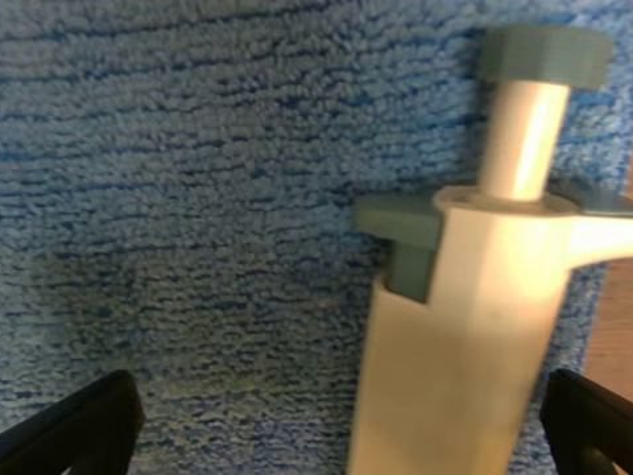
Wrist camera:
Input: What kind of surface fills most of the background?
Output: It is a blue, ribbed, towel-like fabric.
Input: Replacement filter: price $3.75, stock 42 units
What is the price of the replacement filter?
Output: $3.75
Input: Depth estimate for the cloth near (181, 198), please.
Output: It's about 90 millimeters away.
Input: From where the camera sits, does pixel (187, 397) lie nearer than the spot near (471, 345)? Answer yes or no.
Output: No
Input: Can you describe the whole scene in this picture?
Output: A cream-coloured plastic device with grey-green parts lies on a blue textured fabric. It has a stem with a grey-green cap at the top and an arm sticking out to the right. Dark gripper fingers show at the lower left and right edges, and a patch of brown surface is visible on the right.
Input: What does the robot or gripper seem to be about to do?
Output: Pick up an object
